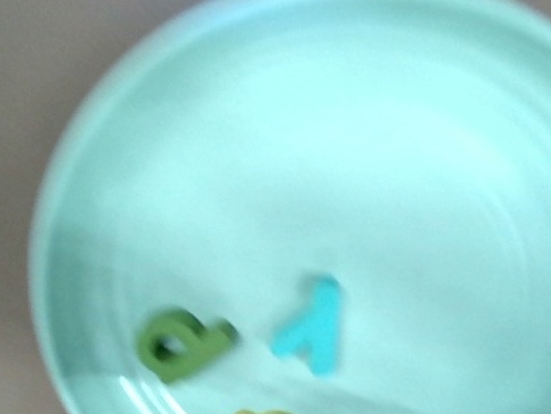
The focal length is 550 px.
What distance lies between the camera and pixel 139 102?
0.160 meters

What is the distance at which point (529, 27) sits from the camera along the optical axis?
0.138 metres

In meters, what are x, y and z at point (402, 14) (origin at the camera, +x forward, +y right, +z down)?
(0.147, 0.034, -0.050)

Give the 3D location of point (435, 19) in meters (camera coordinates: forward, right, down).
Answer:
(0.146, 0.042, -0.049)

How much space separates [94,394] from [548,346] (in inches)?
6.19

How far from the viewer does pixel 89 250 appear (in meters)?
0.179

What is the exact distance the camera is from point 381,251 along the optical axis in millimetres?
178

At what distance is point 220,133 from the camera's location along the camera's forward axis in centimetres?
17.2

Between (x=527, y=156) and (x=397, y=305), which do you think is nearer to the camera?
(x=527, y=156)

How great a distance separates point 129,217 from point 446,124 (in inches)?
4.07

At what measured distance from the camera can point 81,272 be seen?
0.180m

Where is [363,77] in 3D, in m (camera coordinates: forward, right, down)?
(0.163, 0.026, -0.037)

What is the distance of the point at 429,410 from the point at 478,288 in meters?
0.050

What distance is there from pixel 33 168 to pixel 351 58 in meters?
0.112

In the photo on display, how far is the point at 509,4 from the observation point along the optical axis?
0.524ft

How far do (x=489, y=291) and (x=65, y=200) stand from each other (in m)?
0.137

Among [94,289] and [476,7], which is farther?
[94,289]

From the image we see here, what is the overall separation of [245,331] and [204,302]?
0.017 meters

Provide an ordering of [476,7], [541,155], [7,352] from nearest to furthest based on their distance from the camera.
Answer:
1. [476,7]
2. [541,155]
3. [7,352]

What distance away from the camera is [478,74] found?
0.509ft

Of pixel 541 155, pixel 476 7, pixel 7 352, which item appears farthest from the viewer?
pixel 7 352

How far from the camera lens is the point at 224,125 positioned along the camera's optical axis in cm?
17.1
